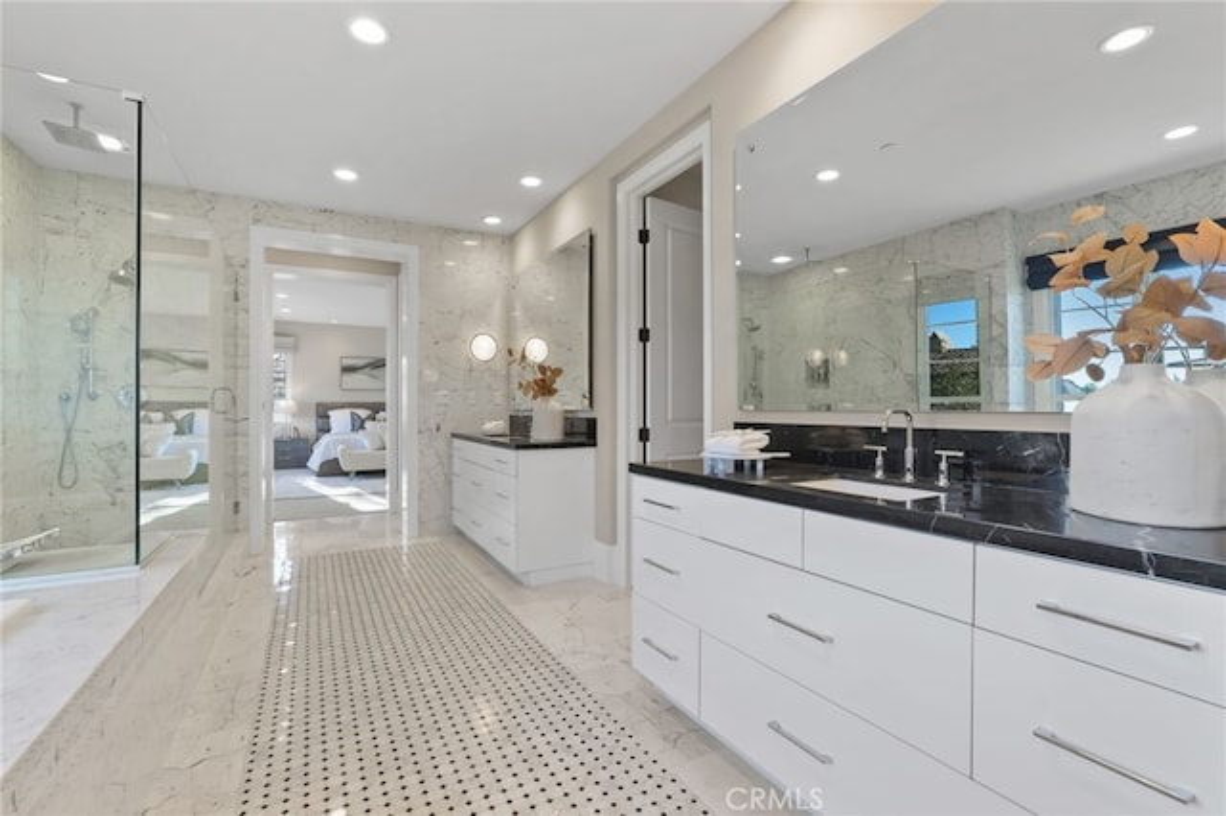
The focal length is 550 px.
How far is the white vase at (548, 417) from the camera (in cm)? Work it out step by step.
Endpoints: (546, 398), (546, 442)
Real span ≈ 29.9 cm
Apparent span = 442 − 398 = 44 px
Depth = focal length × real span ÷ apparent span = 550 × 29.9 ÷ 44 = 373.8 cm
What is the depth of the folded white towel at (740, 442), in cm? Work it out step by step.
Endpoints: (704, 444), (769, 441)
Real span ≈ 22.7 cm
Apparent span = √((769 − 704)² + (444 − 441)²) = 65 px
Depth = focal length × real span ÷ apparent span = 550 × 22.7 ÷ 65 = 192.1 cm
